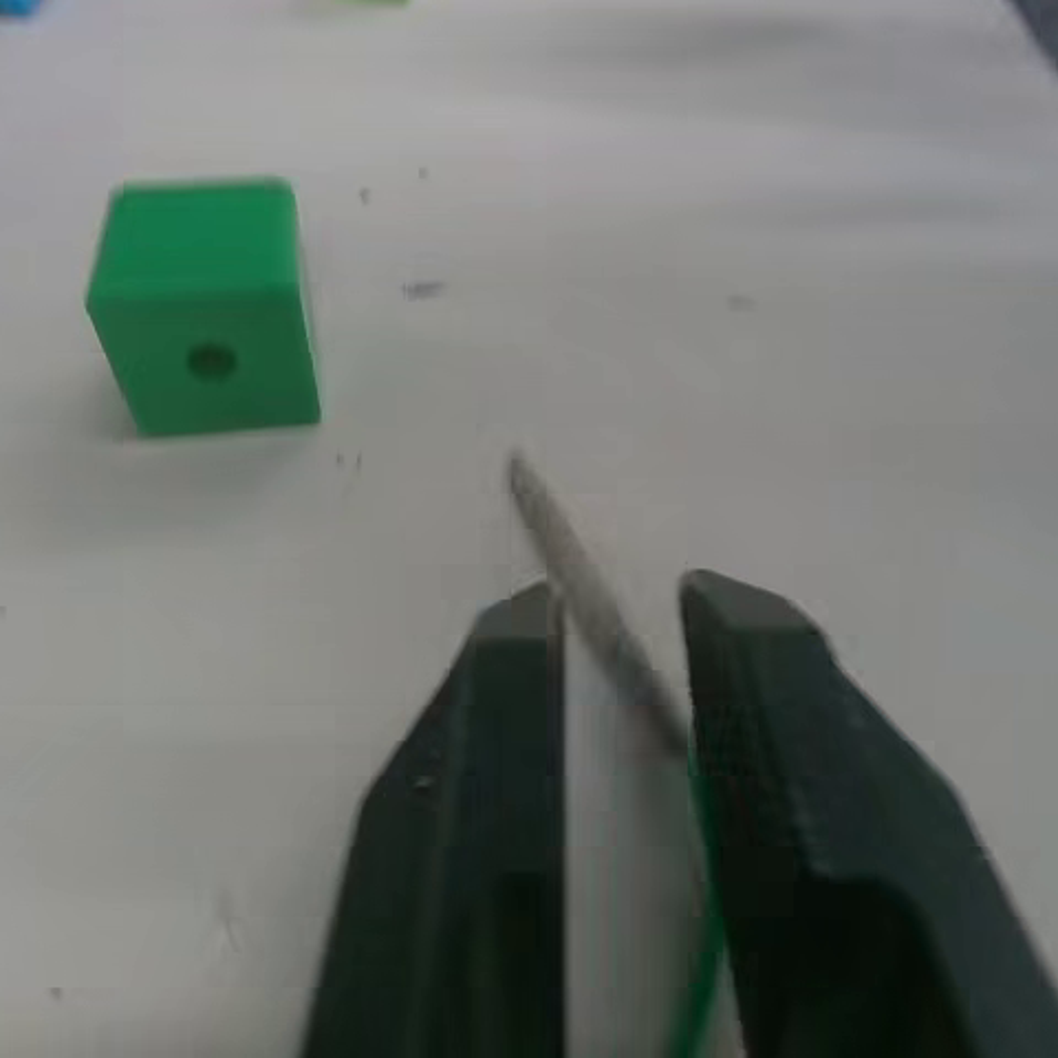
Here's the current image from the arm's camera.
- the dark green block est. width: 2.9 centimetres
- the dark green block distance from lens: 12.3 centimetres
